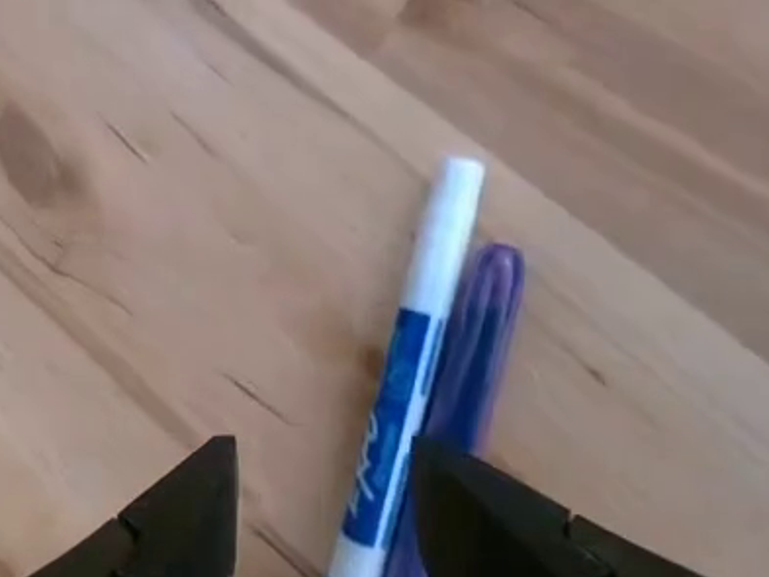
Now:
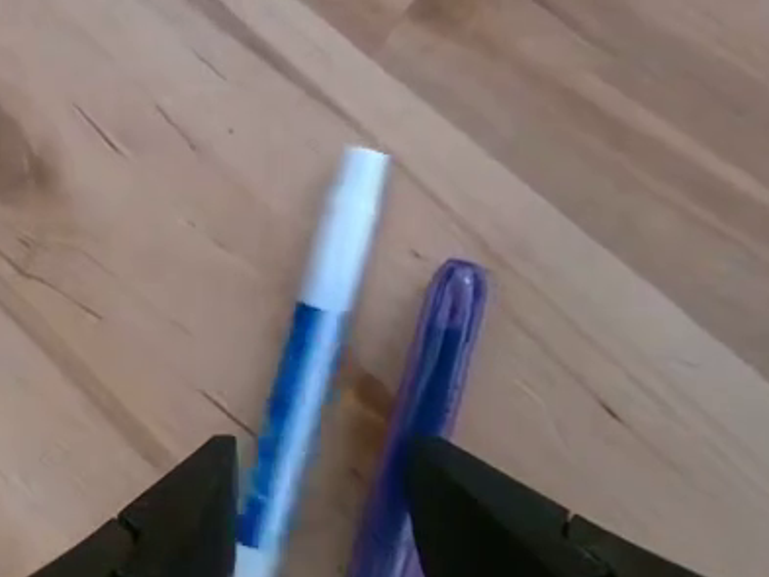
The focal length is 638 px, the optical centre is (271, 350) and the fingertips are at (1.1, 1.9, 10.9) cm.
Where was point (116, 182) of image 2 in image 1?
[138, 185]
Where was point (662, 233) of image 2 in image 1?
[648, 216]
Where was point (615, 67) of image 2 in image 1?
[589, 58]
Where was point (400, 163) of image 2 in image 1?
[397, 155]
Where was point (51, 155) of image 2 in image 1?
[77, 161]
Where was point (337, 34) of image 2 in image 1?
[332, 38]
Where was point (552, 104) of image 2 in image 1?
[536, 96]
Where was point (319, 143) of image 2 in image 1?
[323, 142]
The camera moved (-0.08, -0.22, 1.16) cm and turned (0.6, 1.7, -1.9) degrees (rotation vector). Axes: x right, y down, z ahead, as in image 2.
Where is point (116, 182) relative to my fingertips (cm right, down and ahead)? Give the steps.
Match in image 1: (138, 185)
Lens distortion: small
With the camera's turn undone = (138, 185) rotated by (-0.6, -1.7, 1.9) degrees = (124, 186)
Shift in x = 124 − 116 = 8 px, too small to triangulate
Depth by eye ≈ 13.9 cm
Right of the camera = (x − centre x) × depth ÷ focal length = (116 − 271) × 13.9 ÷ 638 = -3.4 cm
Down from the camera = (y − centre y) × depth ÷ focal length = (182 − 350) × 13.9 ÷ 638 = -3.7 cm
Offset = (right, down, depth) − fingertips = (-3.4, -3.7, 13.9) − (1.1, 1.9, 10.9) = (-4.5, -5.6, 3.0) cm
Between the fingers? no
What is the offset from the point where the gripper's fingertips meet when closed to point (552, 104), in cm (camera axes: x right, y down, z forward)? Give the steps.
Match in image 1: (536, 96)
Lens distortion: small
With the camera's turn undone = (536, 96) rotated by (-0.6, -1.7, 1.9) degrees = (521, 115)
Shift in x = 521 − 552 = -31 px
Pixels from centre = 521 − 271 = 250 px
Depth = (focal length × move right − pixels from centre × move ahead) ÷ shift = (638 × (-0.08) − 250 × 1.16) ÷ (-31) = (-51.04 − 290) ÷ (-31) = -341.04 ÷ (-31) = 11.0 cm
Right of the camera = (x − centre x) × depth ÷ focal length = (552 − 271) × 11.0 ÷ 638 = 4.8 cm
Down from the camera = (y − centre y) × depth ÷ focal length = (104 − 350) × 11.0 ÷ 638 = -4.2 cm
Offset = (right, down, depth) − fingertips = (4.8, -4.2, 11.0) − (1.1, 1.9, 10.9) = (3.7, -6.1, 0.1) cm
Between the fingers? no
